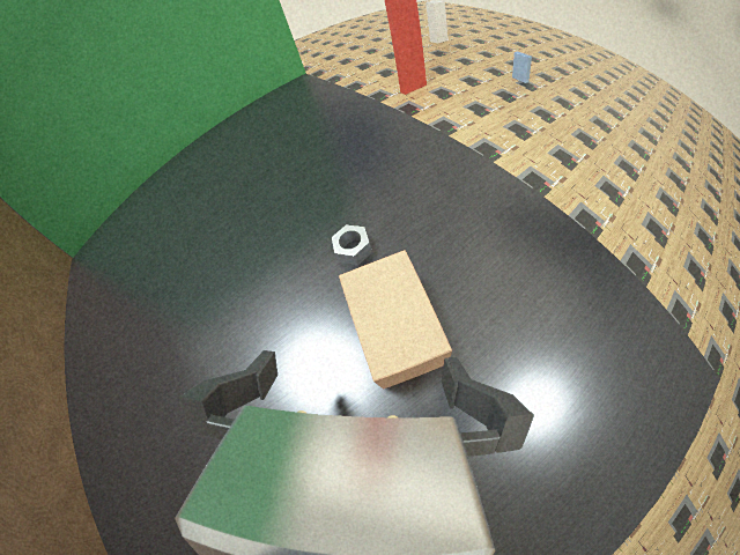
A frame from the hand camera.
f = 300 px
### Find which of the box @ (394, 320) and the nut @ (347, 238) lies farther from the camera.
the nut

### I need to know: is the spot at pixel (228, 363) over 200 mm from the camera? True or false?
true

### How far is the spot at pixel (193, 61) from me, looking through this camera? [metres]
0.398 m

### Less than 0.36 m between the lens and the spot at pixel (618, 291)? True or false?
true

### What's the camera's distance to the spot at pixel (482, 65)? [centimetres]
195.3 cm

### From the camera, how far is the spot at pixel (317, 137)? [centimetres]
38.9 cm

